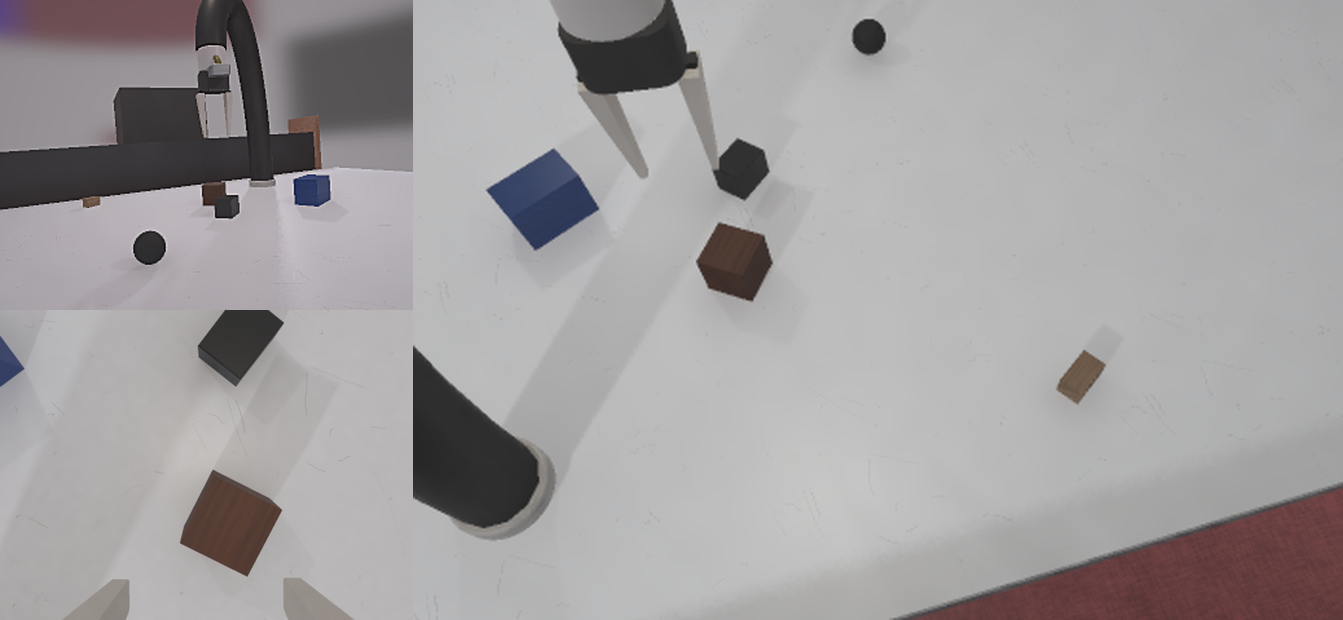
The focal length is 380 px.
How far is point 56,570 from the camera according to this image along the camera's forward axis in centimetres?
31.2

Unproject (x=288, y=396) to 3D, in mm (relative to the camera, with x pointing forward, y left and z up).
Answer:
(303, -64, 54)

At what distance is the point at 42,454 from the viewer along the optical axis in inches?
12.02

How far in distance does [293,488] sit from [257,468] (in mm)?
33

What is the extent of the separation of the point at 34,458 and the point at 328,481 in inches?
9.26

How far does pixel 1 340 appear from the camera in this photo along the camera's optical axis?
29.3 cm

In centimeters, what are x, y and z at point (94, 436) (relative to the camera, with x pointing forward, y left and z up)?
(30.4, 8.9, 2.3)

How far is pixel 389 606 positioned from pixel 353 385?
18.2 centimetres

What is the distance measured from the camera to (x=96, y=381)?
11.87 inches

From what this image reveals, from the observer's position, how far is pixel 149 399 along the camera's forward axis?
11.91 inches

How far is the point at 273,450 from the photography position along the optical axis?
1.003ft

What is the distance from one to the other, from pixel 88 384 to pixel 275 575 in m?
0.214

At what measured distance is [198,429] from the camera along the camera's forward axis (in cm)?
30.4

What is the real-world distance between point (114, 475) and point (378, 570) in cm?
22.7

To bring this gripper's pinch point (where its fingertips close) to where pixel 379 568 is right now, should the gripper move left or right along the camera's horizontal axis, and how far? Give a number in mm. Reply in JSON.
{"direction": "right", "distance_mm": 141}

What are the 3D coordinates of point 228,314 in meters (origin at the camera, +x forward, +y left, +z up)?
(0.261, -0.015, 0.102)

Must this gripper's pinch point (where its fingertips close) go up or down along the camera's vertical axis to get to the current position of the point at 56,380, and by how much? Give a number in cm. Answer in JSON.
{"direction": "up", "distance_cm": 11.3}

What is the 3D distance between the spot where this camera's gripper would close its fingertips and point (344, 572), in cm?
21.0

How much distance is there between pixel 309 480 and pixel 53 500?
0.206 m

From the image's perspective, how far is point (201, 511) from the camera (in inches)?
10.12

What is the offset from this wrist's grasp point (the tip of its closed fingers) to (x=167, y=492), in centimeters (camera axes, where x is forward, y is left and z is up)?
(16.8, 3.1, 2.4)

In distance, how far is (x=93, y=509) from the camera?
30.8cm
